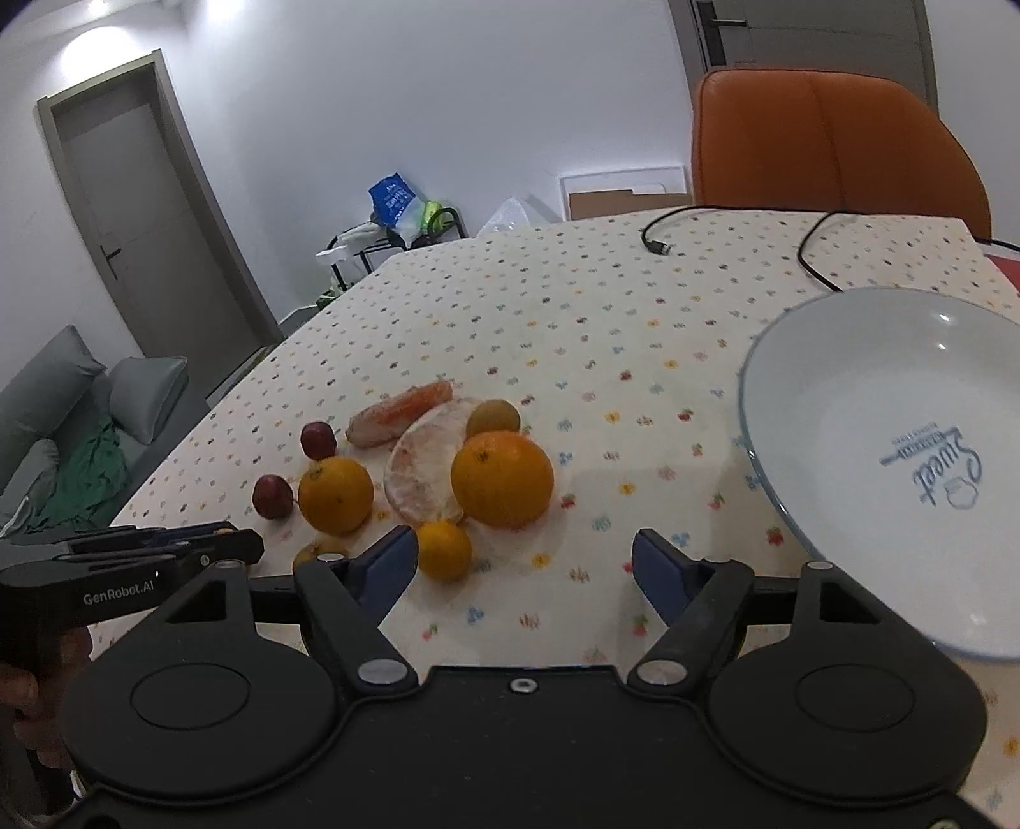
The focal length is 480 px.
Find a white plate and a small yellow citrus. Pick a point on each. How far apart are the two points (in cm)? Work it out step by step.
White plate: pixel (892, 459), depth: about 16.1 cm
Small yellow citrus: pixel (444, 550), depth: about 18.0 cm
Gap in the image plane: about 19.4 cm
Depth gap = 18.0 - 16.1 = 1.9 cm
Total distance = sqrt(gap in the image plane^2 + depth gap^2) = sqrt(19.4^2 + 1.9^2) = 19.5 cm
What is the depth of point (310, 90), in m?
1.606
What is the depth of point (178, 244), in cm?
198.8
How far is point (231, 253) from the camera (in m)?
2.210
